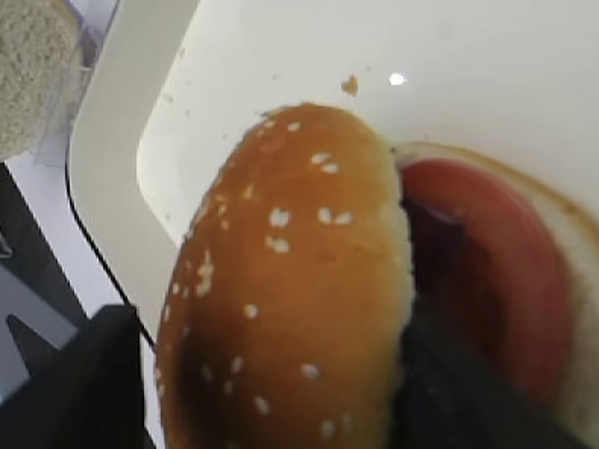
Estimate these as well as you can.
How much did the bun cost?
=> Can't tell from the photo.
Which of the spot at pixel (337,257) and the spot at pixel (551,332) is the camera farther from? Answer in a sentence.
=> Between the spot at pixel (337,257) and the spot at pixel (551,332), the more distant from the lens is the spot at pixel (551,332).
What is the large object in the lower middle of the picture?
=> It is the top half of a sesame seed bun.
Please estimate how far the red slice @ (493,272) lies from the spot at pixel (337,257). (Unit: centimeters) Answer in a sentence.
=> The straight-line distance between the red slice @ (493,272) and the spot at pixel (337,257) is 5 centimeters.
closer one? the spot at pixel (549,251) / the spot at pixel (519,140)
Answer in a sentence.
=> Of the spot at pixel (549,251) and the spot at pixel (519,140), nearest the camera position is the spot at pixel (549,251).
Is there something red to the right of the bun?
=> Yes, there is something red just to the right of the bun.
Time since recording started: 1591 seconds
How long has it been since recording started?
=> It has been 1591 seconds since recording started.
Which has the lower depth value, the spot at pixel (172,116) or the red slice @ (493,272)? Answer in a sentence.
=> Of the spot at pixel (172,116) and the red slice @ (493,272), the lower depth value goes to the red slice @ (493,272).
